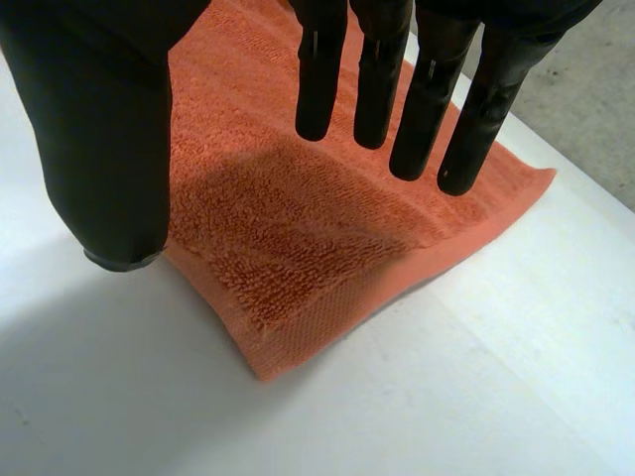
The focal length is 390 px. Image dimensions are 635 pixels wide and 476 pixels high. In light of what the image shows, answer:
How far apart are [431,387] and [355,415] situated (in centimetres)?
4.0

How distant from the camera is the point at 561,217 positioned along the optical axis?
38.0cm

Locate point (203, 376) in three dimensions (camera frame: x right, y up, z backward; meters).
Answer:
(-0.034, -0.044, -0.121)

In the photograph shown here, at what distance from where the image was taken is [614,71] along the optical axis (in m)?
0.541

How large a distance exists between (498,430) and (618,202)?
0.573 m

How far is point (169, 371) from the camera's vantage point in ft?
0.387

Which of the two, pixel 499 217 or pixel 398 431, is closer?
pixel 398 431

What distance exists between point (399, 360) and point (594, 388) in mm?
139

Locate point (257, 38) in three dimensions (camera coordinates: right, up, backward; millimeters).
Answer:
(-44, 154, -303)

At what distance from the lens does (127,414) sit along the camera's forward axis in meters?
0.107

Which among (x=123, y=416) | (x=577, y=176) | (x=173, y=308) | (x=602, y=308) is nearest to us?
(x=123, y=416)

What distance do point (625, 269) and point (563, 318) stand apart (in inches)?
7.47

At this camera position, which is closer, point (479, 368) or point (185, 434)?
point (185, 434)

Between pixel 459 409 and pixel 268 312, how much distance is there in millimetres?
88

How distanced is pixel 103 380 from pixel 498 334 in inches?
7.21

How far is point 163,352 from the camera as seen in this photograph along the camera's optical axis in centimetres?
12.0

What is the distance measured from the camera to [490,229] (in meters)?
0.277

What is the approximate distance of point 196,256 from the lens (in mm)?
148

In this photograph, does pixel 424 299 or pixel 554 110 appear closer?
pixel 424 299

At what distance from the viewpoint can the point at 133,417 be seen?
10.7 centimetres

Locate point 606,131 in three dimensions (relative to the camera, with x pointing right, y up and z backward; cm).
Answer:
(43.1, 15.2, -56.9)

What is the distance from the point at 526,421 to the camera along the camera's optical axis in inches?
6.77

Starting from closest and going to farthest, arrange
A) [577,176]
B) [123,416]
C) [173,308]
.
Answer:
[123,416], [173,308], [577,176]
